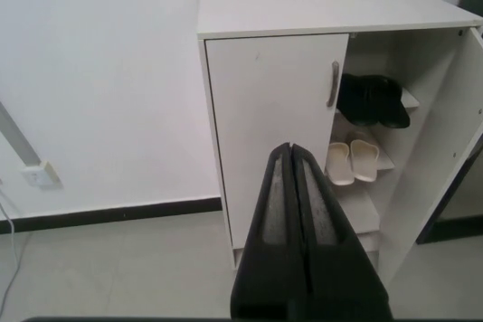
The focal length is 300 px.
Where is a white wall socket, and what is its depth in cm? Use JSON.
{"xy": [39, 175], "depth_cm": 83.3}
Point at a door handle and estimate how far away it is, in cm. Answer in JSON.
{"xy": [335, 63], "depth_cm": 48.8}
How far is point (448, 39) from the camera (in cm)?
55.6
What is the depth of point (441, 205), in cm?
82.8
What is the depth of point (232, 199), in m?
0.666
